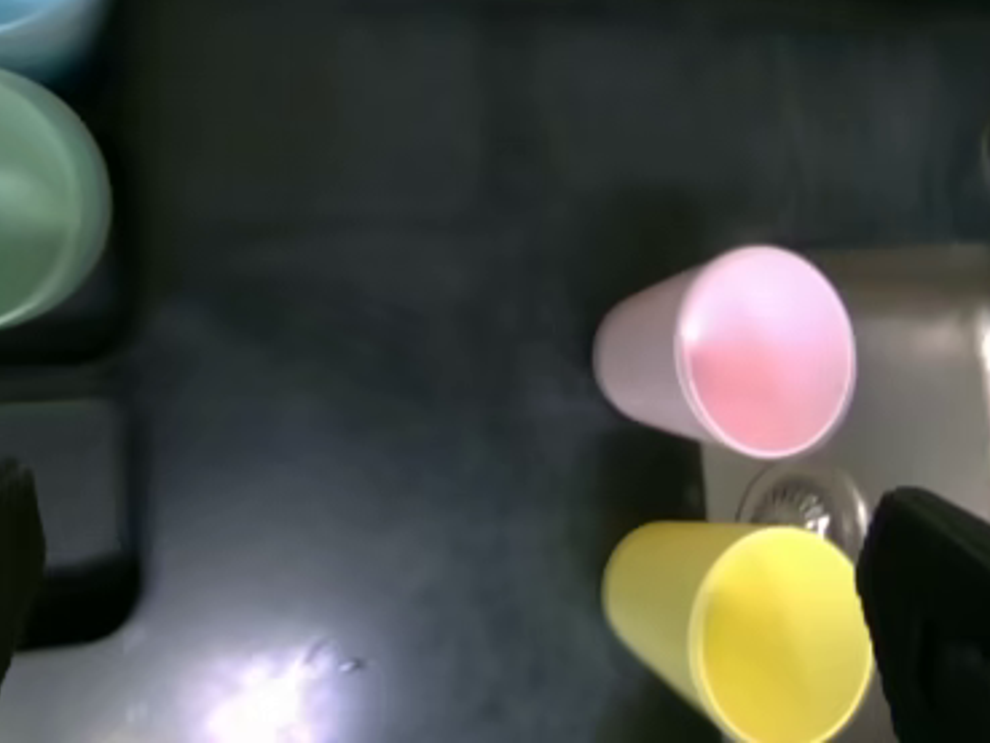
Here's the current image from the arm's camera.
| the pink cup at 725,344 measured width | 91 mm. |
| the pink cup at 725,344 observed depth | 339 mm. |
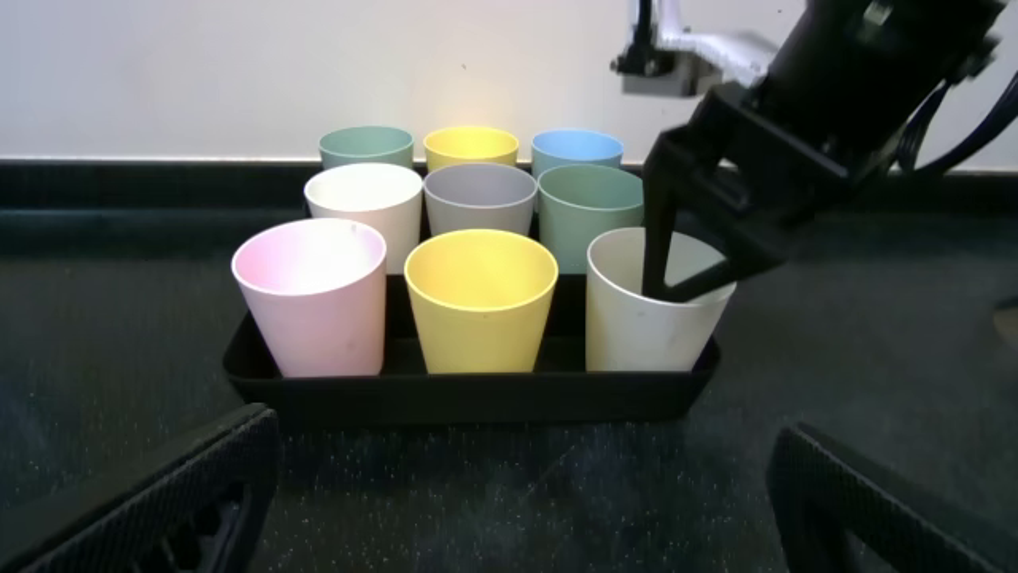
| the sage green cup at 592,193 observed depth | 377 mm. |
